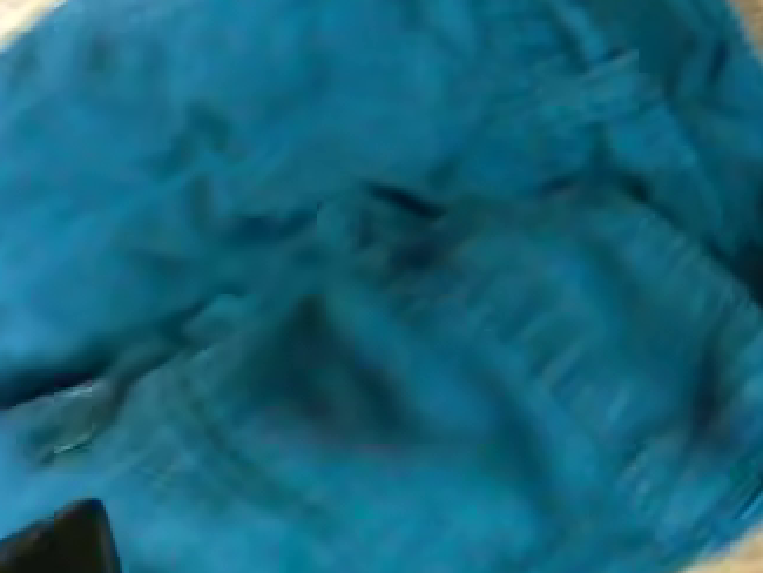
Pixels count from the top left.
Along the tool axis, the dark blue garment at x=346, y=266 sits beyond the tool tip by 13 cm.
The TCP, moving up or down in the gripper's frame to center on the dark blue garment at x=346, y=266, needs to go 2 cm down.
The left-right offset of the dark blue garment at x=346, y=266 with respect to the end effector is 4 cm to the left.
